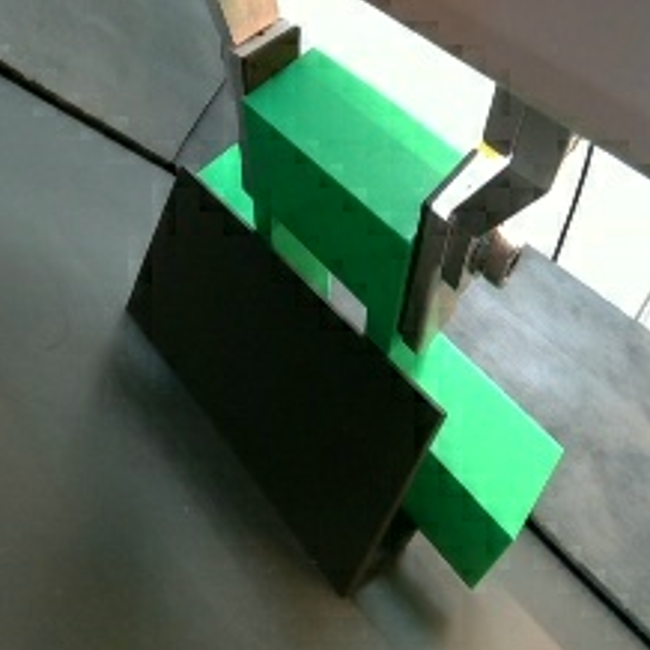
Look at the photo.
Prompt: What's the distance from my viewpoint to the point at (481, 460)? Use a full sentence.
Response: The image puts the point at (481, 460) at a depth of 14.7 centimetres.

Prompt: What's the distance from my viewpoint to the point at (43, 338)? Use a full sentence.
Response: The image puts the point at (43, 338) at a depth of 13.3 centimetres.

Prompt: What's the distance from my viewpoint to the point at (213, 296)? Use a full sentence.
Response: The image puts the point at (213, 296) at a depth of 16.3 centimetres.

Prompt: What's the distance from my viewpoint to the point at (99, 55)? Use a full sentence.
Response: The image puts the point at (99, 55) at a depth of 42.9 centimetres.

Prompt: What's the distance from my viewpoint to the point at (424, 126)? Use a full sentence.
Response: The image puts the point at (424, 126) at a depth of 13.3 centimetres.

